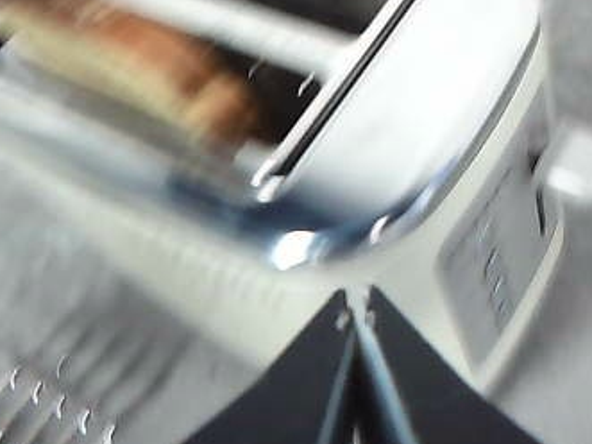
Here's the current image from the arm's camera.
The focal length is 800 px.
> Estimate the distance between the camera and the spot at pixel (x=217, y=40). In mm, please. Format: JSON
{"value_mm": 301}
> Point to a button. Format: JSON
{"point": [578, 162]}
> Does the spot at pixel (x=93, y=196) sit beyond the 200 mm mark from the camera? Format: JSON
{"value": true}
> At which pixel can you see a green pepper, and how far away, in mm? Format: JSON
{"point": null, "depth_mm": null}
